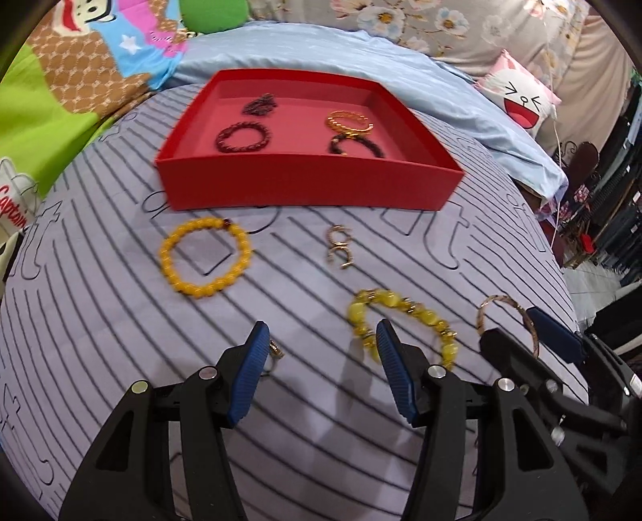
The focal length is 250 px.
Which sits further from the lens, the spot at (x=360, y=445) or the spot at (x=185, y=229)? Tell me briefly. The spot at (x=185, y=229), by depth.
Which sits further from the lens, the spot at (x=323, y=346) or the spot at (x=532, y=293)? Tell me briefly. The spot at (x=532, y=293), by depth.
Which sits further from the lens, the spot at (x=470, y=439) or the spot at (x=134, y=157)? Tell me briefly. The spot at (x=134, y=157), by depth.
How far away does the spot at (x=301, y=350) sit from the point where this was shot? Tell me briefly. Around 13.5 cm.
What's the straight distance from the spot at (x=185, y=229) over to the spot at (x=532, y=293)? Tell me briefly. That's roughly 33.2 cm.
